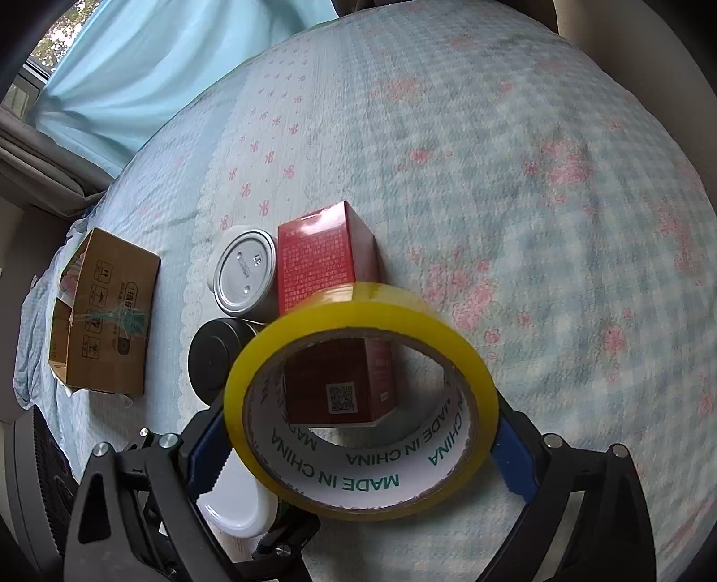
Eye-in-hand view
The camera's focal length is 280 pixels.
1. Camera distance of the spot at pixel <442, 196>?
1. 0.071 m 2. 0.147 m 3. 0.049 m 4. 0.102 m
2.
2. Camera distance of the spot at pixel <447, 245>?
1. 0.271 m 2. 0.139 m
2.
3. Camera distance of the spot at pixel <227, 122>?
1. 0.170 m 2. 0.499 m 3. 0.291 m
3.
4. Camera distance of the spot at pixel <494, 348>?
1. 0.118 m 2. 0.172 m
1.
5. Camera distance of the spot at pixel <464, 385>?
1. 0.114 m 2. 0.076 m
2.
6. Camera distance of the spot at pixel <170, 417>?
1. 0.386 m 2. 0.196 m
2.
